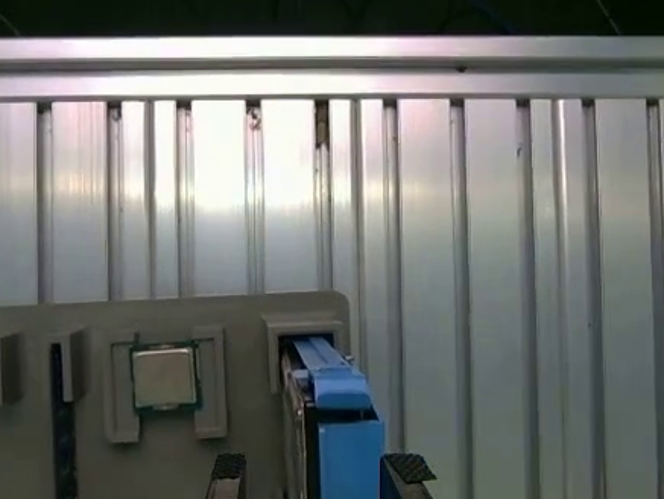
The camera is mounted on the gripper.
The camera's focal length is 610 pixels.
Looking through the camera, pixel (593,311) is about 375 millimeters away.
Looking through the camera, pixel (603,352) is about 370 millimeters away.
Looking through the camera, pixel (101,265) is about 333 millimeters away.
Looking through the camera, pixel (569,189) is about 371 millimeters away.
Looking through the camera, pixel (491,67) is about 370 millimeters away.
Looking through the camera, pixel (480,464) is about 358 millimeters away.
